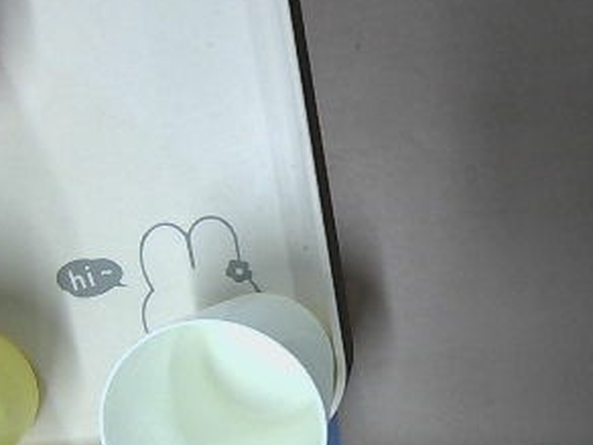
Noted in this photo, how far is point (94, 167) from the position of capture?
39.4cm

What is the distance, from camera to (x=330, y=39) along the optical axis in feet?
1.212

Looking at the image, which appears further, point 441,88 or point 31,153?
point 31,153

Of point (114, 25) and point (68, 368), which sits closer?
point (114, 25)

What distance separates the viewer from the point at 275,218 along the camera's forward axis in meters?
0.385

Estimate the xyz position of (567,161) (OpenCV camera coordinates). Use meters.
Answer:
(0.106, -0.024, 0.360)

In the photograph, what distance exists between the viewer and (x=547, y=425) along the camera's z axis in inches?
14.98

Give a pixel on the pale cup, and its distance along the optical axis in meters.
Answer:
(220, 423), 0.385 meters

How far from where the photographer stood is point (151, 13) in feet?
1.244

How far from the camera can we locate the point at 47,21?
15.22 inches

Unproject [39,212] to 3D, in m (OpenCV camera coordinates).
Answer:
(-0.103, -0.004, 0.402)

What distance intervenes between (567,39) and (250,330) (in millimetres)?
162

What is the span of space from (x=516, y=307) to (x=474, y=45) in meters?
0.106

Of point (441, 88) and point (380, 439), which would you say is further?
point (380, 439)

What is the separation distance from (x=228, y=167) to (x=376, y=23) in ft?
0.268

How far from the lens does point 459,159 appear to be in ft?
1.208

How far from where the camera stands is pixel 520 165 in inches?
14.34

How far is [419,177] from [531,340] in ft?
0.267
